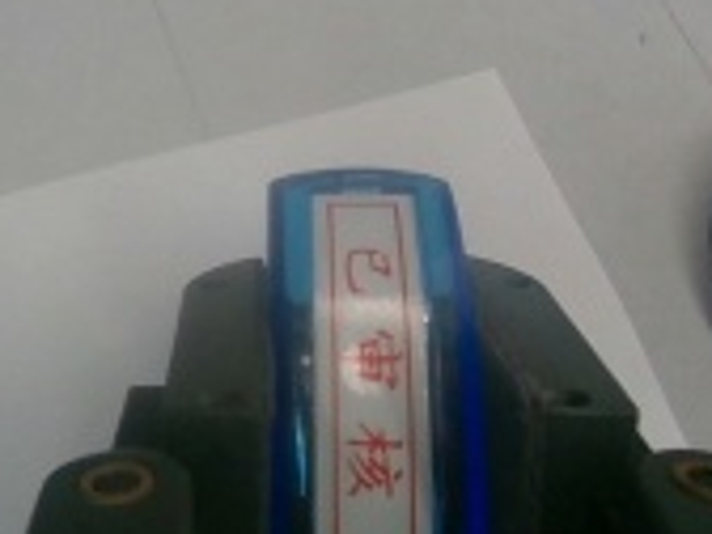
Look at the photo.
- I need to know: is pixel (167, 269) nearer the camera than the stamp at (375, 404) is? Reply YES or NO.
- NO.
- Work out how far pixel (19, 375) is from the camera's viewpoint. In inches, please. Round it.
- 5 in.
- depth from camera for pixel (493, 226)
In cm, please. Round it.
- 16 cm.
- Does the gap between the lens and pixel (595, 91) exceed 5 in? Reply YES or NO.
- YES.
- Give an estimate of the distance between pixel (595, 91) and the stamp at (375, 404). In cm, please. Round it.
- 11 cm.
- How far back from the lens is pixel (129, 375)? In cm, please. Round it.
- 14 cm.
